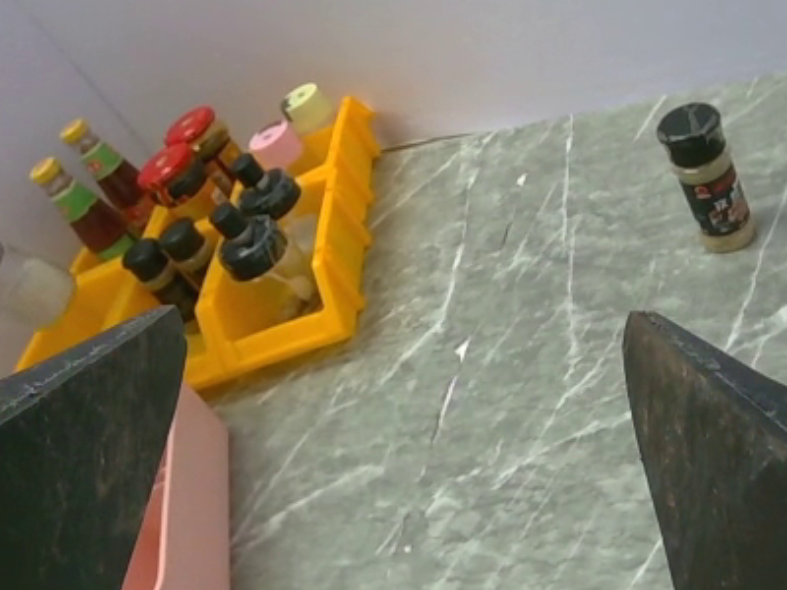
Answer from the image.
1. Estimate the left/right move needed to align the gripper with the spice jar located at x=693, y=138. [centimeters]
Right: 17.2 centimeters.
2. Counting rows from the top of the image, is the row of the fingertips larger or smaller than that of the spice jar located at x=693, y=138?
Larger.
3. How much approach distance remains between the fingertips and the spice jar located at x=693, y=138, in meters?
About 0.280 meters.
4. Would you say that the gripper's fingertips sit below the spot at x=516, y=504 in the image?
No.
